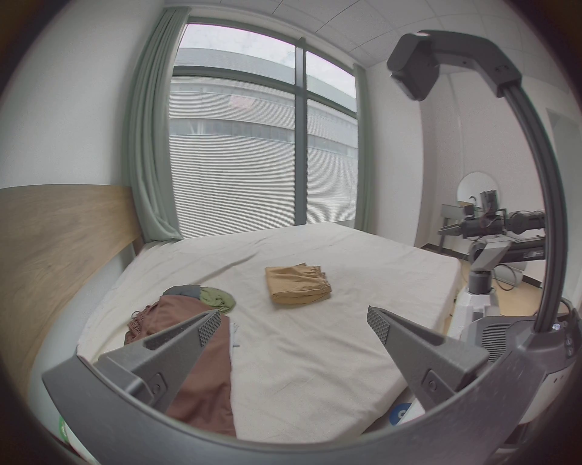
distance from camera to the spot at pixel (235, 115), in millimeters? Roughly 1264 mm.
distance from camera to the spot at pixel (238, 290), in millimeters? Roughly 591 mm.
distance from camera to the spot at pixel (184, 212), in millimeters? Roughly 1210 mm.
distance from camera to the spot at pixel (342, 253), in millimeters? Roughly 964 mm.
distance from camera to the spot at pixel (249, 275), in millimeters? Roughly 699 mm.
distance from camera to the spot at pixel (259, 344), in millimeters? Roughly 365 mm.
